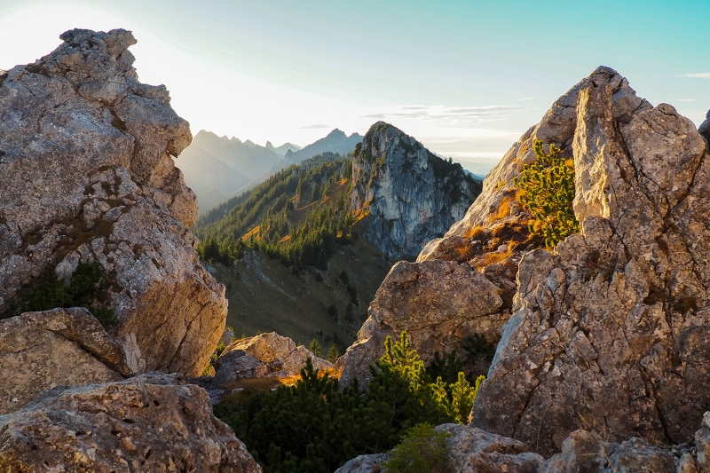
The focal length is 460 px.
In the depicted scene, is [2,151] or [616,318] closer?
[616,318]

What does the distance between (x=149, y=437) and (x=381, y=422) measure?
32.1 feet

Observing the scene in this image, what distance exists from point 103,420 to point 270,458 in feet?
28.1

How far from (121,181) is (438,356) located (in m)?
29.1

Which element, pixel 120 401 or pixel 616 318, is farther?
pixel 616 318

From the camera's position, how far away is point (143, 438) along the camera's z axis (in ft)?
34.8

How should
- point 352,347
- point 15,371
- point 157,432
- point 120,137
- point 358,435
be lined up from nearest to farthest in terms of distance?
point 157,432, point 358,435, point 15,371, point 352,347, point 120,137

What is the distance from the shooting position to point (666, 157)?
69.1 ft

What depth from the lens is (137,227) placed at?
3559 cm

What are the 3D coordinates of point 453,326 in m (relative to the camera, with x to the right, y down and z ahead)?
(7.02, 6.36, 32.31)

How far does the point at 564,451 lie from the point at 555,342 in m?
8.85

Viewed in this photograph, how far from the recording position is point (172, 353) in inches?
1519

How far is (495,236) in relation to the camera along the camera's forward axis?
3988 centimetres

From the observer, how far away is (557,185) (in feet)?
102

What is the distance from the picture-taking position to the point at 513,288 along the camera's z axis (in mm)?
32156

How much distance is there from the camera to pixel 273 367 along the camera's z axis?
49.8 metres

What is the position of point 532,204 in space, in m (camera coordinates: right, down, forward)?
(12.97, -2.33, 33.19)

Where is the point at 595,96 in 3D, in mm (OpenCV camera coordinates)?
(13163, -7688, 24969)

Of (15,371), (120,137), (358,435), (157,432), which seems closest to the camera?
(157,432)

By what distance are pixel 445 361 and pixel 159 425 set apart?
2308 cm

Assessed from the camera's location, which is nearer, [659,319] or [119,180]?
[659,319]

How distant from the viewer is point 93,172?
3706 centimetres

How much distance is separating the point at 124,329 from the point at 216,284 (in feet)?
37.3
